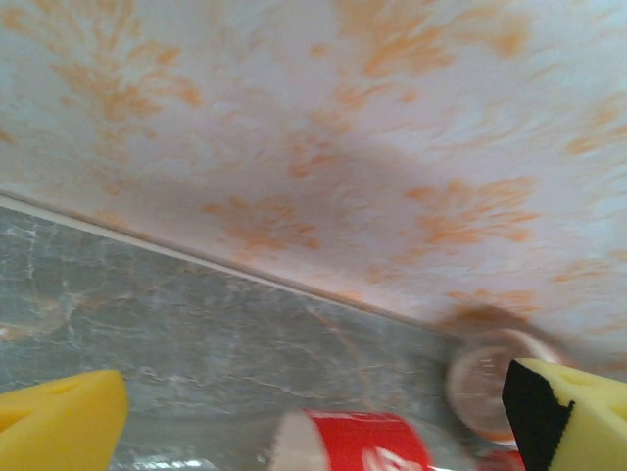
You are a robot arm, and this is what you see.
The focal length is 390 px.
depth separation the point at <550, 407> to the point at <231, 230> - 11.9 cm.
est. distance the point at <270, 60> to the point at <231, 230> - 10.0 cm.
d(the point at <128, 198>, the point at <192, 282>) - 5.2 cm.
